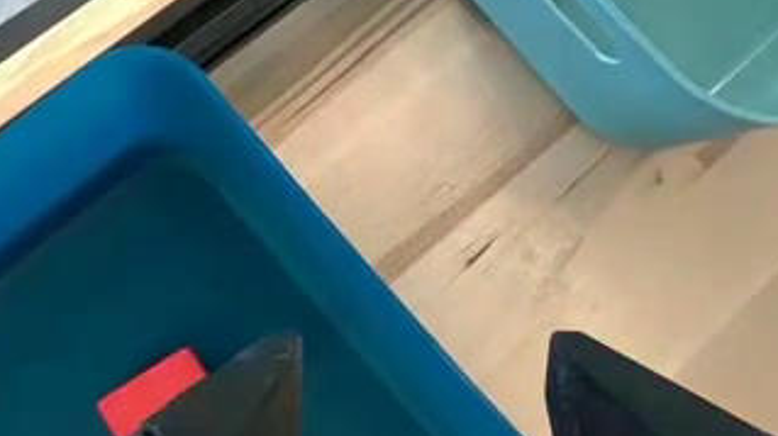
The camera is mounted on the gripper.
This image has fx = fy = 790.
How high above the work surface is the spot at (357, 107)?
about 0.000 m
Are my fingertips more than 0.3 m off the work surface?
no
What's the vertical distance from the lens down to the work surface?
about 0.260 m
